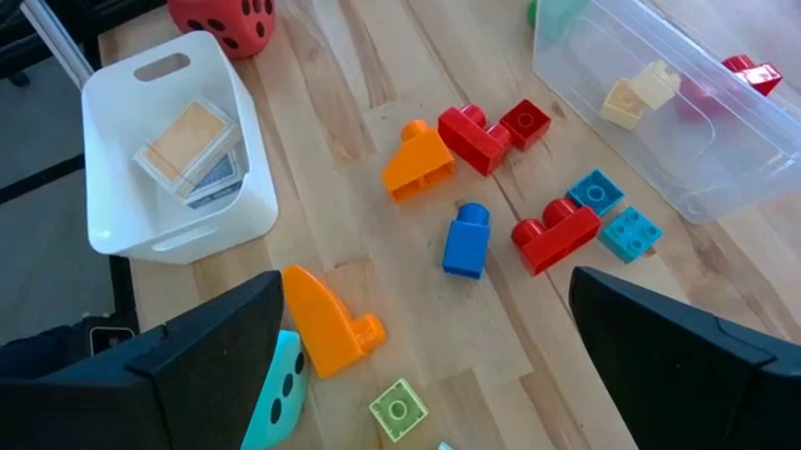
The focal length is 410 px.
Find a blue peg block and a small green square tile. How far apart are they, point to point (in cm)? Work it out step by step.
Blue peg block: at (468, 235), depth ~ 32.7 cm
Small green square tile: at (398, 410), depth ~ 30.6 cm
Difference in the image plane ~ 14.3 cm
Depth difference = 32.7 - 30.6 = 2.1 cm
Straight-line distance = sqrt(difference in the image plane**2 + depth difference**2) = sqrt(14.3**2 + 2.1**2) = 14.5 cm
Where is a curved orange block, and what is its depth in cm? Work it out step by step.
Pixel: (341, 338)
Edges: (313, 277), (355, 360)
Span in pixels = sqrt((355 - 313)**2 + (360 - 277)**2) = 93 px
Actual span ~ 7.6 cm
Distance = focal length * actual span / span in pixels = 410 * 7.6 / 93 = 33.5 cm
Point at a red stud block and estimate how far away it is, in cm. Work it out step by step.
Pixel: (479, 144)
Edges: (445, 112), (502, 158)
Span in pixels = sqrt((502 - 445)**2 + (158 - 112)**2) = 73 px
Actual span ~ 6.6 cm
Distance = focal length * actual span / span in pixels = 410 * 6.6 / 73 = 37.1 cm
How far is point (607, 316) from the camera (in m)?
0.091
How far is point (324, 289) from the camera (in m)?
0.334
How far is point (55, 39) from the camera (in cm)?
45.3
